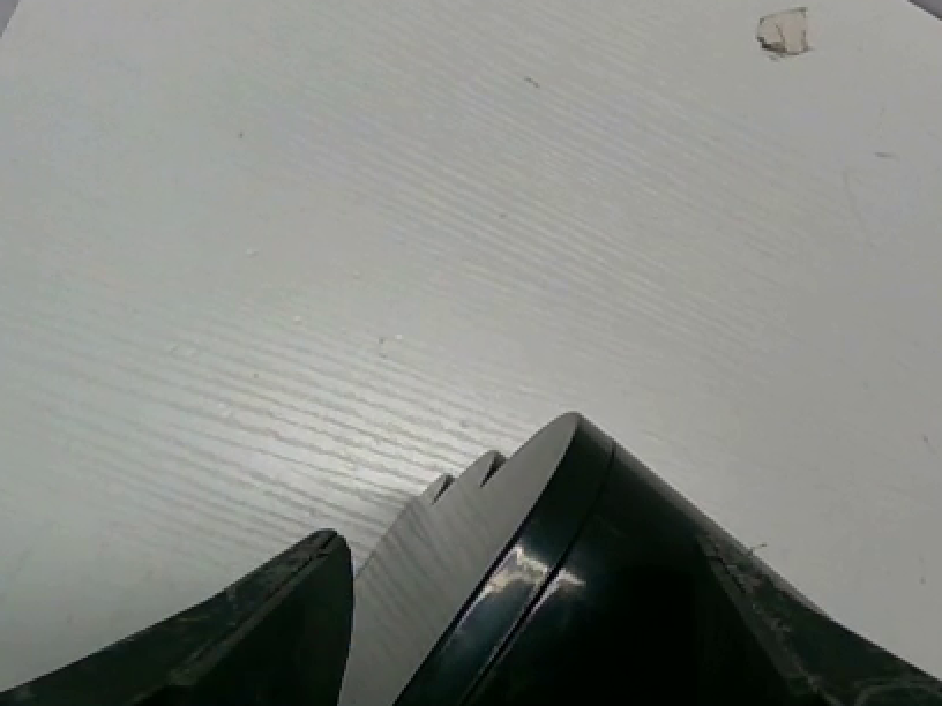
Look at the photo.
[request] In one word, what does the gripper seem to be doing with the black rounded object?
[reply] Grasping
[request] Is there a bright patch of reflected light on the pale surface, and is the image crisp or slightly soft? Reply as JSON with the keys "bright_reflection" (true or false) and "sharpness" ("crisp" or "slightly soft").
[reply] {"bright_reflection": true, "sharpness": "slightly soft"}
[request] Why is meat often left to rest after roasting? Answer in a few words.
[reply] So it keeps its juices
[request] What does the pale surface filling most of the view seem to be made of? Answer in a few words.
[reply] White wood or wood-effect laminate
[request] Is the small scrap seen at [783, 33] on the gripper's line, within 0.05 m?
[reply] No
